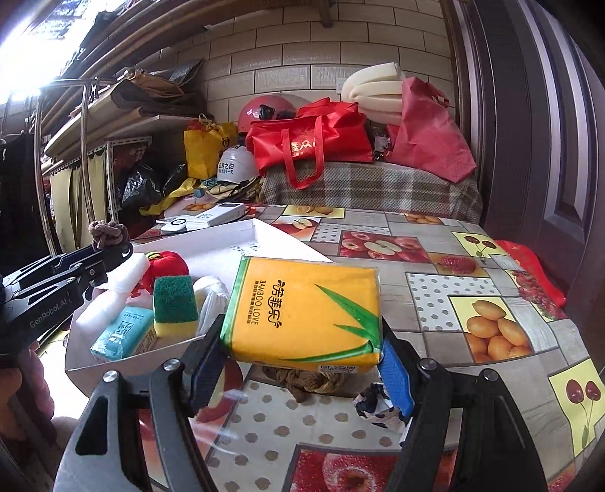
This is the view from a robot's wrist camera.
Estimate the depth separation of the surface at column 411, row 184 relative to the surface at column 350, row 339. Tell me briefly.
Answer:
52.6 cm behind.
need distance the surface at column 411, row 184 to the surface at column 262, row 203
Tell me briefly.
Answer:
About 48.8 cm.
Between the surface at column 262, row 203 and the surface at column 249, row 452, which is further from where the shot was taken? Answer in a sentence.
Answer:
That's the surface at column 262, row 203.
